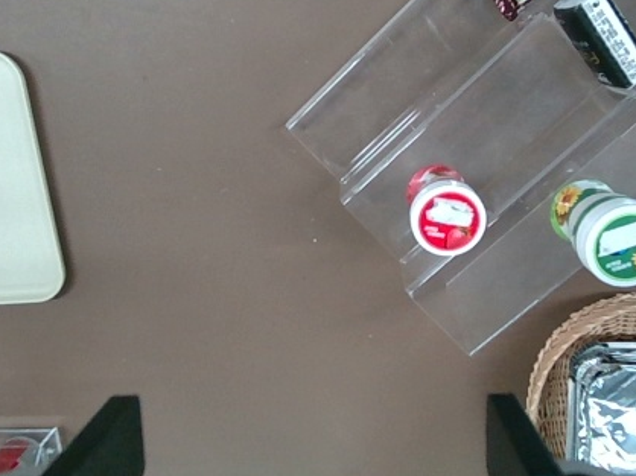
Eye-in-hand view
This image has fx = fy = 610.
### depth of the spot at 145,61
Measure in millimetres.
The camera is 580 millimetres from the spot at 145,61.

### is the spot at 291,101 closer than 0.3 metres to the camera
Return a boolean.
false

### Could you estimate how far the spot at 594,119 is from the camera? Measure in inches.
It's about 21.8 inches away.

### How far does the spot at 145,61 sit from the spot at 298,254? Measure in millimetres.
Around 242 millimetres, point to point.

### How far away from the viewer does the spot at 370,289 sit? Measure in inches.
It's 25.0 inches away.

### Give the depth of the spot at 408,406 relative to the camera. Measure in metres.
Maybe 0.673 metres.

